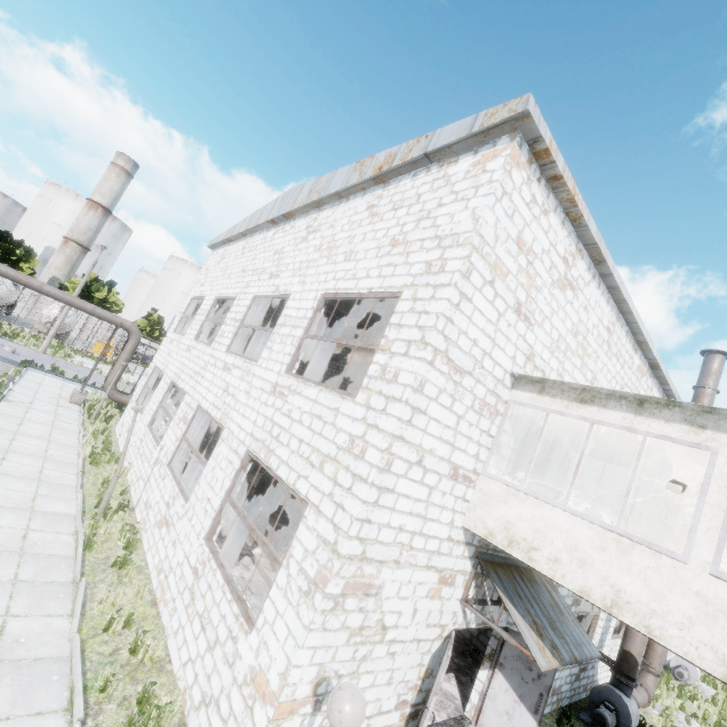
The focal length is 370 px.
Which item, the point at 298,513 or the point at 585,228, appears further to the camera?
the point at 298,513

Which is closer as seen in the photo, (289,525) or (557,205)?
(557,205)

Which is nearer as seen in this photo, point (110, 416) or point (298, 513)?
point (298, 513)

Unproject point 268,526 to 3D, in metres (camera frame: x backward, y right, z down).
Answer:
(-14.20, -3.69, 6.31)

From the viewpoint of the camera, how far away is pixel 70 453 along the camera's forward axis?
1381cm

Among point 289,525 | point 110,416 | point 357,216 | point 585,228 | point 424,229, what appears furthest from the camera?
point 110,416

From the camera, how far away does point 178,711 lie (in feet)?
19.0

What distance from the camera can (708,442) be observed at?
4891 mm

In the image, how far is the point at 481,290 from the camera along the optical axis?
6180mm

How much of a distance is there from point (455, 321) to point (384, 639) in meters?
5.24

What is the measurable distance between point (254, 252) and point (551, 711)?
18.2 m

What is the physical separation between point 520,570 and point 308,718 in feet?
16.6

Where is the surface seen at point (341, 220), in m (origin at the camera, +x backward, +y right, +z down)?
(-9.84, -0.59, -3.88)

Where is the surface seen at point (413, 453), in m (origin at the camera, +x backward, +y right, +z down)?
(-5.70, 0.78, 1.39)

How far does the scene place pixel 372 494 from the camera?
529 centimetres

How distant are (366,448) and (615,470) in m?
10.0

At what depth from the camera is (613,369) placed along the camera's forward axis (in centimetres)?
1023

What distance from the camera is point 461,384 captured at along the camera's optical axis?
6.19m

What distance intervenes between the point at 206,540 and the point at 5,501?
592cm

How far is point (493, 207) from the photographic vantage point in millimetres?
6058

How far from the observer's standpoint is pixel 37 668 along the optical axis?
18.6 feet

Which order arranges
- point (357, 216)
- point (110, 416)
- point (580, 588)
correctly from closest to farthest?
point (580, 588), point (357, 216), point (110, 416)

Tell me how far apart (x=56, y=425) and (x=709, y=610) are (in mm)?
20956
